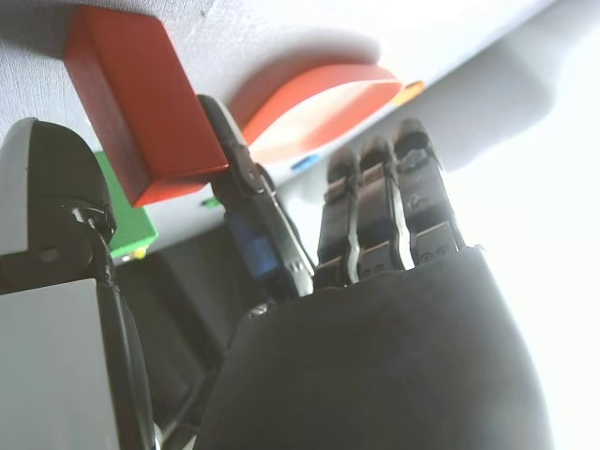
From the camera's viewpoint, the closer of pixel (x=526, y=50) and pixel (x=15, y=48) is pixel (x=15, y=48).
Relative to pixel (x=559, y=142), pixel (x=177, y=248) is further back by 377 millimeters.
Comparing pixel (x=531, y=68) with pixel (x=179, y=147), the nearer to the camera is pixel (x=179, y=147).
The camera depth at pixel (x=529, y=47) is 327 millimeters.
